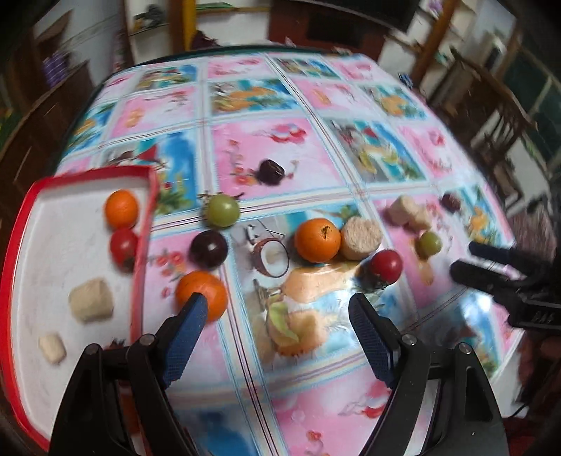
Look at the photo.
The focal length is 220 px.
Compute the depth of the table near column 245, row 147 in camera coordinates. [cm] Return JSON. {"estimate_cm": 21.9}
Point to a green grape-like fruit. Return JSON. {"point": [222, 209]}
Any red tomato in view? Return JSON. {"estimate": true}
